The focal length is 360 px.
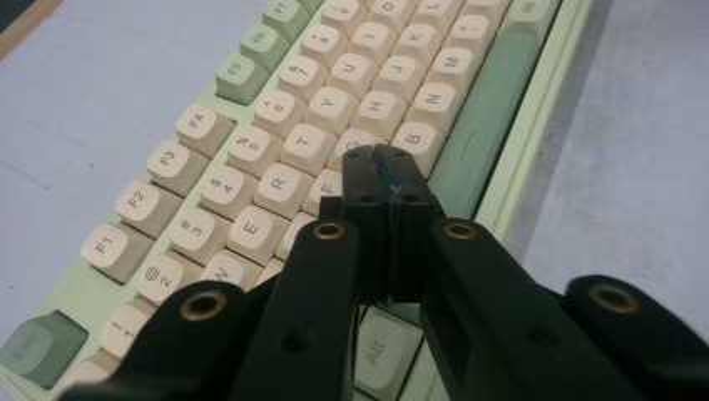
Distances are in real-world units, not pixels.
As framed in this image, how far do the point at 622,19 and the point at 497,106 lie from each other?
9.6 centimetres

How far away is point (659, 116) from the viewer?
0.462 ft

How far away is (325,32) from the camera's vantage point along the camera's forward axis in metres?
0.156

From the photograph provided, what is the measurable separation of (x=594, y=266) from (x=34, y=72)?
1.213 feet

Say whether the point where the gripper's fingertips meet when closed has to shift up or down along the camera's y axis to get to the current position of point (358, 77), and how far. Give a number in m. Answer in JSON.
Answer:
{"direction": "up", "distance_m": 0.045}

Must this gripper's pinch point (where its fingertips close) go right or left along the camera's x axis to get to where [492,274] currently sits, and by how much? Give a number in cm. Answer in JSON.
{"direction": "right", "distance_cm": 2.0}

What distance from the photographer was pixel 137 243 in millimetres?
131

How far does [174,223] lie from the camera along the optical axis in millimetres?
136

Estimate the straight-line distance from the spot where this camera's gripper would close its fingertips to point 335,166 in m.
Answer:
0.027

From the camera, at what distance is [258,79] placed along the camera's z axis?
156mm

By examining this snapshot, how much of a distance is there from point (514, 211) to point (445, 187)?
0.082ft

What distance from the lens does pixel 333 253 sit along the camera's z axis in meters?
0.072

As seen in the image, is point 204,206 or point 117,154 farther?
point 117,154

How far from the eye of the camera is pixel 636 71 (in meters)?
0.152

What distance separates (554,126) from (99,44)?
12.02 inches

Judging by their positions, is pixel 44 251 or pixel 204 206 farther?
pixel 44 251

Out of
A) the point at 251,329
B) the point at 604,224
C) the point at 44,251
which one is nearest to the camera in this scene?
the point at 251,329

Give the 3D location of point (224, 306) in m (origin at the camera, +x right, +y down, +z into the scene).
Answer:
(-0.022, 0.018, 0.061)

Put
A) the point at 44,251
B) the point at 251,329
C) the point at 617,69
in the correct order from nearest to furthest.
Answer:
the point at 251,329, the point at 617,69, the point at 44,251

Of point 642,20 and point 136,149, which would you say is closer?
point 642,20

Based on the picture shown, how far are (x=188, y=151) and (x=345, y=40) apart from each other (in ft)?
0.263

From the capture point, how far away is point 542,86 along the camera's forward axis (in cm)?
13.5

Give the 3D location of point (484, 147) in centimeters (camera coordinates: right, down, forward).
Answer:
(4.3, -1.8, 12.1)

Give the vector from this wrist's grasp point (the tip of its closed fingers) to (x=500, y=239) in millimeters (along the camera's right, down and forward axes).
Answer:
(42, 17, 9)

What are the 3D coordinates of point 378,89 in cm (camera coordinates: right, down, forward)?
(0.9, -4.4, 14.3)

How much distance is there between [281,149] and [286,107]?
17mm

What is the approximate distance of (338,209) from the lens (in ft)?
0.310
